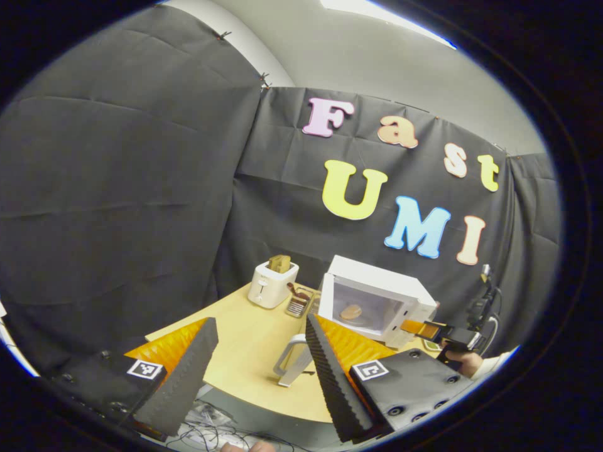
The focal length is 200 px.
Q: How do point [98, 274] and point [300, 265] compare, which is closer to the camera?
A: point [98, 274]
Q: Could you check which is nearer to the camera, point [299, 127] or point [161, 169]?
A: point [161, 169]
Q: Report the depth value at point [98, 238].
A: about 433 mm
